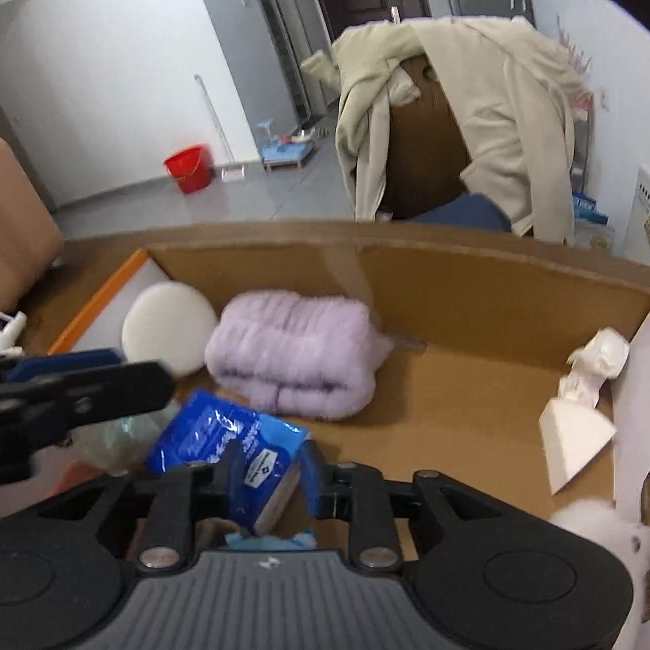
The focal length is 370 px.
Operator: Is it false that the cardboard box near (495,280) sits right of the photo's centre?
Robot: No.
Operator: With the gripper at the image centre, which of its sides is less likely to bump the cardboard box near (495,280), left or right?
Robot: Left.
